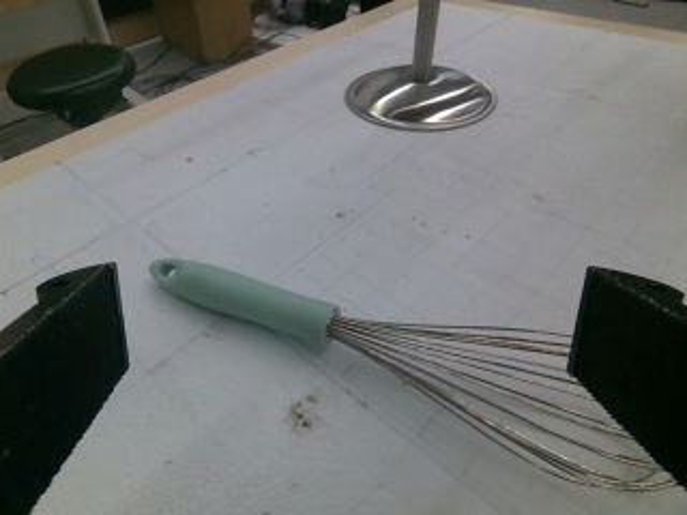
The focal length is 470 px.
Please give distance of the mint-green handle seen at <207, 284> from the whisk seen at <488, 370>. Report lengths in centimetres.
The segment joining the mint-green handle seen at <207, 284> and the whisk seen at <488, 370> has a length of 16.0 centimetres.
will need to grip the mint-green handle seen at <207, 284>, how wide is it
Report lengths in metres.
The mint-green handle seen at <207, 284> measures 0.023 metres across.
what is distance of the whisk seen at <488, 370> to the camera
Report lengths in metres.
Relative to the camera, the whisk seen at <488, 370> sits at a depth of 0.240 metres.
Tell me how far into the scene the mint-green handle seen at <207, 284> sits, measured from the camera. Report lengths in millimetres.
In this image, the depth of the mint-green handle seen at <207, 284> is roughly 271 millimetres.
